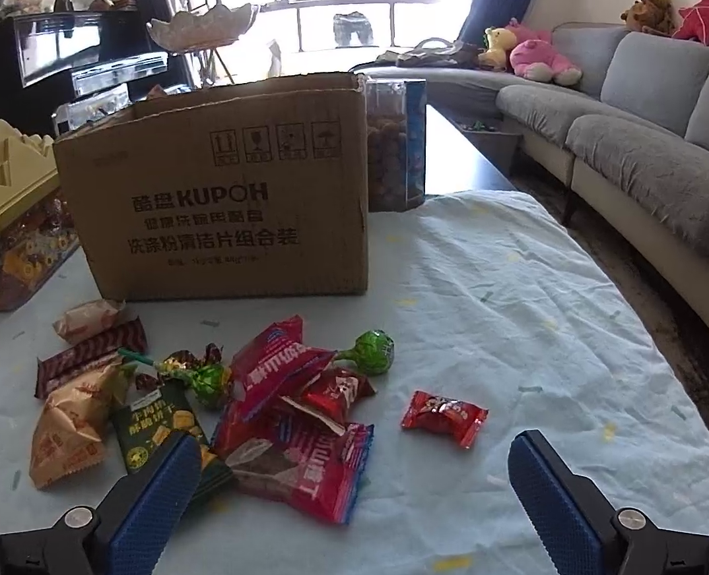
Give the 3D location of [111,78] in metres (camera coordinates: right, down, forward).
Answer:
(-1.162, -1.032, 1.517)

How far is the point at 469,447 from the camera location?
18.2cm

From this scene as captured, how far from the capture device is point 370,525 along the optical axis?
0.520ft

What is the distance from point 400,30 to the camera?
3.538m

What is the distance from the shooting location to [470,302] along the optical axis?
29.0 centimetres

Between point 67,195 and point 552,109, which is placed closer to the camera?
point 67,195

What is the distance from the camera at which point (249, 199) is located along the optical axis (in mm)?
257

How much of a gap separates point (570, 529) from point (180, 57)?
2.859 meters

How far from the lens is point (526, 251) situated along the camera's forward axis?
0.353 meters

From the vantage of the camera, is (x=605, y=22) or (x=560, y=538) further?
(x=605, y=22)

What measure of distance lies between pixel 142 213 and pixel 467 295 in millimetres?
246

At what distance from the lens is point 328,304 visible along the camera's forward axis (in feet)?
0.971

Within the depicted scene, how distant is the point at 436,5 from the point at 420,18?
0.725ft

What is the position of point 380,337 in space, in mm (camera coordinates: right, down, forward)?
(15, 29, 231)

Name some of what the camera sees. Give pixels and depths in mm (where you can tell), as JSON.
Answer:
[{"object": "blue lid", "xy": [396, 145], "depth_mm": 391}, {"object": "small red candy", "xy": [445, 415], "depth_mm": 190}, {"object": "big red packet", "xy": [303, 461], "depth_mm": 172}, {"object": "dark green packet", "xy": [158, 428]}, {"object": "green lollipop", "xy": [373, 353], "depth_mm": 226}]

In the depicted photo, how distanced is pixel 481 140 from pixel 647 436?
1604mm

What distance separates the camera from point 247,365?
20.7cm

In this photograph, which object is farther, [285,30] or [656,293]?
[285,30]
